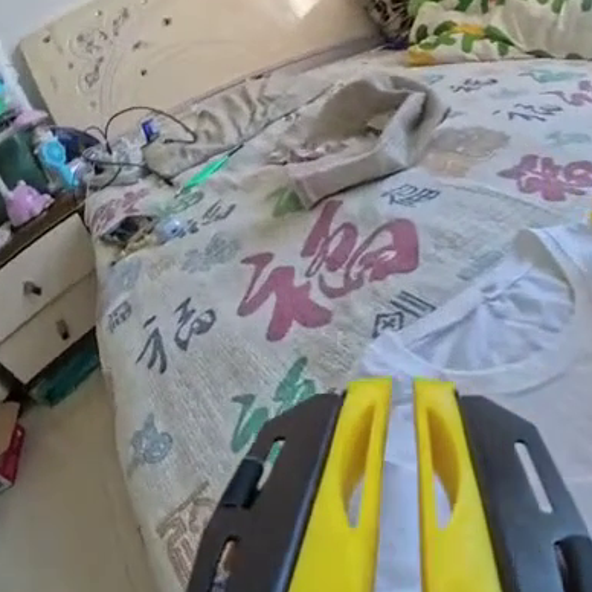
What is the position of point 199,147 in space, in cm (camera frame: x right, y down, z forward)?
(-28.5, -42.3, 120.3)

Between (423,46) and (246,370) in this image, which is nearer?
(246,370)

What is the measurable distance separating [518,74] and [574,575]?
4.077 feet

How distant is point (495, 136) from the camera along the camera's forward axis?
67.0 centimetres

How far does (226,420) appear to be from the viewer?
1.320 ft

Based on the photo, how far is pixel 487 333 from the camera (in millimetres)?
347

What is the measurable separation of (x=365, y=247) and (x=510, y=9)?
4.253ft

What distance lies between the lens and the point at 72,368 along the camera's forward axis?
4.954 ft

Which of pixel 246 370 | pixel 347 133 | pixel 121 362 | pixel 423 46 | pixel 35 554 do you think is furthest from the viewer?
pixel 423 46

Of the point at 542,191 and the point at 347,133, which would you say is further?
the point at 347,133

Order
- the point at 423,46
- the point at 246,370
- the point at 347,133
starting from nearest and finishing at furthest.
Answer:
the point at 246,370, the point at 347,133, the point at 423,46

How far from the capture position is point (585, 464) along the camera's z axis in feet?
0.743

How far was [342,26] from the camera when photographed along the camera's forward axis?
75.75 inches

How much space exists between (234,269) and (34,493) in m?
1.176

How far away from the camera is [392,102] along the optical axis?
0.714m

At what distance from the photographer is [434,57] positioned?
1.266 m

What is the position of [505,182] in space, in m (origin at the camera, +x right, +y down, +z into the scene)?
(0.282, -0.168, 0.541)

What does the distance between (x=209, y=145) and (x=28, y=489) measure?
1224mm

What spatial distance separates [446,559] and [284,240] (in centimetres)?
58.3

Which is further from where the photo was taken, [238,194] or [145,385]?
[238,194]

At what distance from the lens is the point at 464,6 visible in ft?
4.396

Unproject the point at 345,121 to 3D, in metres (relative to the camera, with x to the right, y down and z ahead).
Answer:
(0.081, -0.328, 0.775)

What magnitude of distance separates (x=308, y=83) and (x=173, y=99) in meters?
0.744
